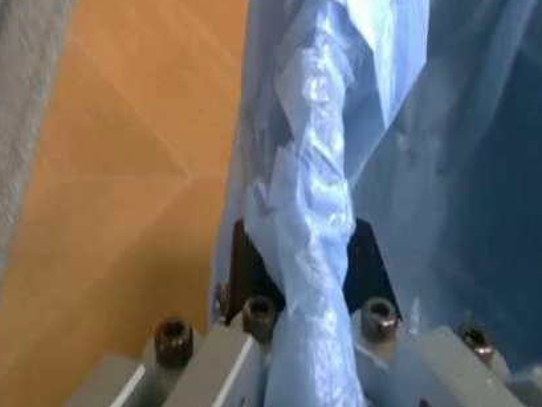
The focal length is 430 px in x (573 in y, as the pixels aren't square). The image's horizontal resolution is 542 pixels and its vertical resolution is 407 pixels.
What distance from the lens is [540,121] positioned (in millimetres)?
192

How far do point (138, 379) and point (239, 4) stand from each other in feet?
2.035

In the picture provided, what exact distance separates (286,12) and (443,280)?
0.165m

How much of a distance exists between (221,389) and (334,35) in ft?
0.212

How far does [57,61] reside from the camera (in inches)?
23.21

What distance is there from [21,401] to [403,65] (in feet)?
1.458

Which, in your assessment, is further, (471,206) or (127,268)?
(127,268)

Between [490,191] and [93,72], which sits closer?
[490,191]

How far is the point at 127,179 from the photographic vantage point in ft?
1.699

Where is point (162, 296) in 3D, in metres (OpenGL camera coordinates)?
(-0.117, -0.075, -0.462)

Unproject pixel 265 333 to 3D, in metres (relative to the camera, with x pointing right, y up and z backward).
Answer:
(-0.001, -0.021, -0.093)

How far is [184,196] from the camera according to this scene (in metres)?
0.512

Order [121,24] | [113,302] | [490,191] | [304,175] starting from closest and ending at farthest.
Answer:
[304,175]
[490,191]
[113,302]
[121,24]

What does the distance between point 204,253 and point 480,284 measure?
1.040ft

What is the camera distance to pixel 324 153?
98 millimetres

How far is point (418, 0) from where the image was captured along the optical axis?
0.115m

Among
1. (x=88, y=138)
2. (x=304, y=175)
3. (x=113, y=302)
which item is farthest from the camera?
(x=88, y=138)

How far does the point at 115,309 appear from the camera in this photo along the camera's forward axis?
1.490 feet

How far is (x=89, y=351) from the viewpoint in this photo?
0.435 meters

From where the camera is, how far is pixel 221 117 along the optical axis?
0.560 metres

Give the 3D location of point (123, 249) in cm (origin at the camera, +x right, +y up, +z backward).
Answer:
(-16.6, -3.9, -48.1)

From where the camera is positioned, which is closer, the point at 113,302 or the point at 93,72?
the point at 113,302

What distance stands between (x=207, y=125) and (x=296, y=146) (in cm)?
47.2
